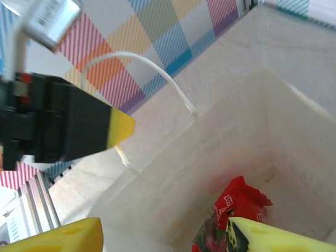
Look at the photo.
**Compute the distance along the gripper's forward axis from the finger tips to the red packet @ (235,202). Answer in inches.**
6.5 inches

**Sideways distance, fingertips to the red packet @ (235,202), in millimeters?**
91 millimeters right

